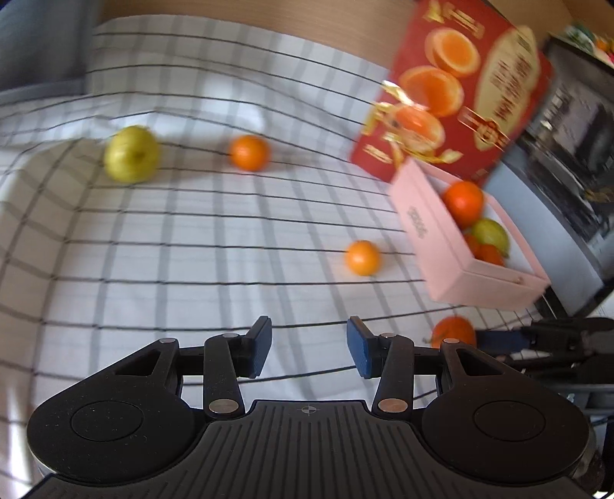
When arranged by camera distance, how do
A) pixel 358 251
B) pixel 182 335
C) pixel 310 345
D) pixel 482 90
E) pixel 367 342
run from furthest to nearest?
pixel 482 90 > pixel 358 251 > pixel 310 345 > pixel 182 335 > pixel 367 342

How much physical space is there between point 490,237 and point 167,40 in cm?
52.0

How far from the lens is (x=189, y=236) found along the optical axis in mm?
232

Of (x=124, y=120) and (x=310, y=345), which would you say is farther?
(x=124, y=120)

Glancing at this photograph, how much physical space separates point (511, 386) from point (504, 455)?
26 mm

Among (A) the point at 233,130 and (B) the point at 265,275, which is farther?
(A) the point at 233,130

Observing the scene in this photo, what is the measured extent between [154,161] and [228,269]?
13.2 cm

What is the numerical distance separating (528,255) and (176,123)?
504 millimetres

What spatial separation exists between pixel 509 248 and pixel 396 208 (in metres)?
0.203

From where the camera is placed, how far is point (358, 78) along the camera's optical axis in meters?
0.377

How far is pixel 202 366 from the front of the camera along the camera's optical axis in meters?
0.088

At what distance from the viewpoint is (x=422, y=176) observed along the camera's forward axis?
331 mm

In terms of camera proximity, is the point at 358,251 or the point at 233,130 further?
the point at 233,130

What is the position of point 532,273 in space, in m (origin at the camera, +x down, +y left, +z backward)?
(0.028, -0.326, -0.322)

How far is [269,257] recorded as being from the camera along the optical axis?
246 millimetres

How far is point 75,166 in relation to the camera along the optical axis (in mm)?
212

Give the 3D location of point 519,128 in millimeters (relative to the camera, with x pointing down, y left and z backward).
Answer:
(-213, -361, -354)

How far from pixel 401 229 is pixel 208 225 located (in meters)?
0.233

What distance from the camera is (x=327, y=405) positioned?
6.1cm

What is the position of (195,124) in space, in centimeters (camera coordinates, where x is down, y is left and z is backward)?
(-15.0, 13.0, -29.3)

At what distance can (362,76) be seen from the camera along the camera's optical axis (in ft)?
1.235

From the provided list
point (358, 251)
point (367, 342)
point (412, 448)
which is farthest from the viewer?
point (358, 251)

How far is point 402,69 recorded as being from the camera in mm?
323
